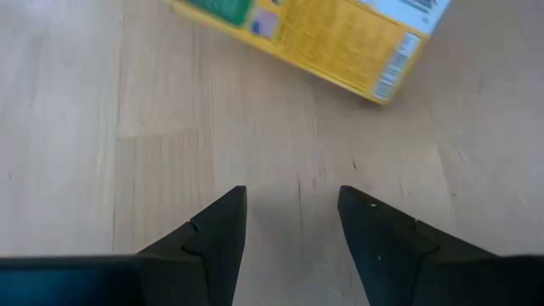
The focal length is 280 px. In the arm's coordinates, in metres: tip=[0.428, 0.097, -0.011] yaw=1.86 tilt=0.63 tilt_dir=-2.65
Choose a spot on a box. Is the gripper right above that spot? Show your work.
Box: pixel (340, 35)
Where the gripper would land: (297, 198)
Offset right in the image ≈ 0.018 m
Offset up in the image ≈ 0.056 m
Image right, in the arm's axes = (cos(yaw), sin(yaw)) = (cos(1.86), sin(1.86)) = (-0.285, 0.958)
Image up, in the arm's axes = (-sin(yaw), cos(yaw)) = (-0.958, -0.285)
Move = offset right × image right + offset up × image up = 0.018 × (-0.285, 0.958) + 0.056 × (-0.958, -0.285) = (-0.059, 0.001) m
New position = tip + move = (0.428, 0.097) + (-0.059, 0.001) = (0.369, 0.098) m
Distance to move = √((-0.059)² + 0.001²) = 0.059 m
Lined up (within 0.02 m)? 0.059 ≥ 0.02, so no
